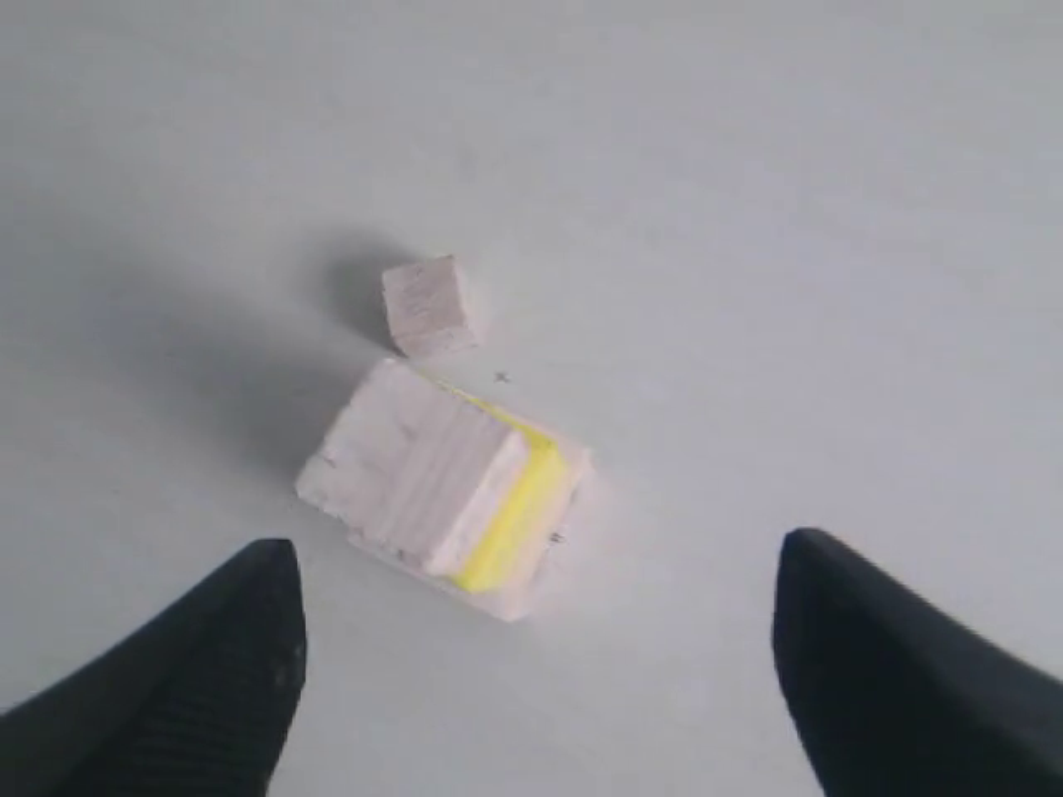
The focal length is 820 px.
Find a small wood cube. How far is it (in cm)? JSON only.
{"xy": [426, 294], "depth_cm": 42.0}
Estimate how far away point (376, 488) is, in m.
0.250
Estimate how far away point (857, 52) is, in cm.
47.2
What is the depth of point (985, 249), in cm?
43.6
